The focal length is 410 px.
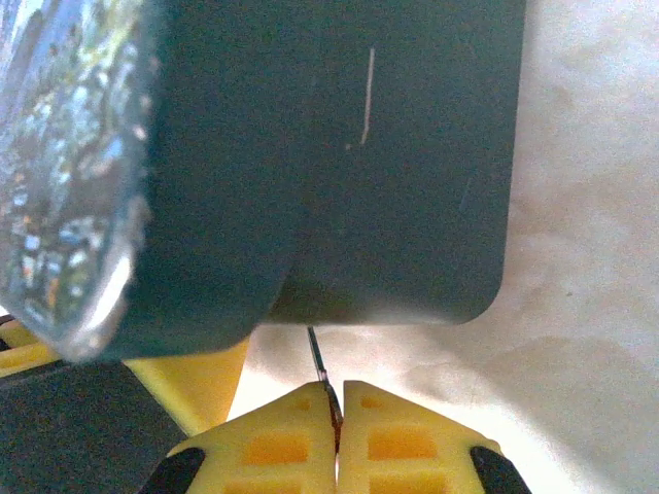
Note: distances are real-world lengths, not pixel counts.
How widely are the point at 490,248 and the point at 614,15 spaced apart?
5.5cm

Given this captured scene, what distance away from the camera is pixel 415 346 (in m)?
0.115

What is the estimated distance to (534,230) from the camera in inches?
3.72

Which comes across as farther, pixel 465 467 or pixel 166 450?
pixel 166 450

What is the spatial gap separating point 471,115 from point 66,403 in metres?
0.098

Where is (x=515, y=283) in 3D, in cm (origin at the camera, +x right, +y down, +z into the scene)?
(4.5, 0.8, 9.7)

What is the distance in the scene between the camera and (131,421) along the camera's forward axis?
0.087 meters

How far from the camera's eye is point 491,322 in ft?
0.331

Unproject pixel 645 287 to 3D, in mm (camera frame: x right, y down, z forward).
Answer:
(63, 7, 81)

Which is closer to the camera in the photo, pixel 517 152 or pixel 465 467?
pixel 465 467

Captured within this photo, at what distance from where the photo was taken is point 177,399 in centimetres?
9.2

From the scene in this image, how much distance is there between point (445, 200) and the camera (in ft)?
0.245

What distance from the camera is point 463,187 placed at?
0.258 feet

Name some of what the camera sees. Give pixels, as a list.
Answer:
- key [318,361]

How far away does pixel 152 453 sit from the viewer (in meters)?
0.090

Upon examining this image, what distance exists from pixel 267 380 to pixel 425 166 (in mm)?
117

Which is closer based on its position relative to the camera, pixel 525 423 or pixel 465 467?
pixel 465 467
